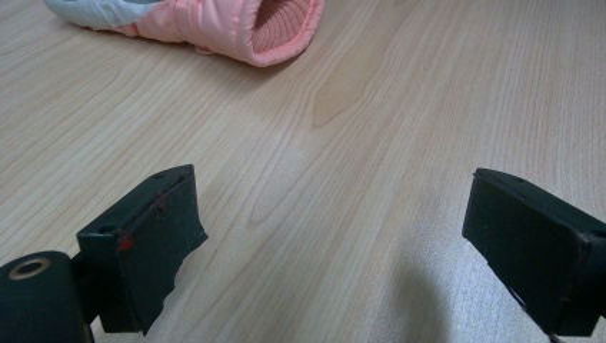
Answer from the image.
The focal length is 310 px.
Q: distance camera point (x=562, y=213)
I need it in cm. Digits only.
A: 6.6
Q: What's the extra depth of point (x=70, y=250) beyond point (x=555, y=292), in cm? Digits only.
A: 6.0
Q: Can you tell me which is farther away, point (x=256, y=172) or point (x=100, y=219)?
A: point (x=256, y=172)
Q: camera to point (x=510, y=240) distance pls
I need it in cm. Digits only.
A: 7.7
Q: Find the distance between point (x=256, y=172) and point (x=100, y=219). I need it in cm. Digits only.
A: 8.0
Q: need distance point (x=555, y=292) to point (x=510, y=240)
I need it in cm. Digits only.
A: 1.4
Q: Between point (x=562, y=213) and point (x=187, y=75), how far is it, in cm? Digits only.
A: 18.6
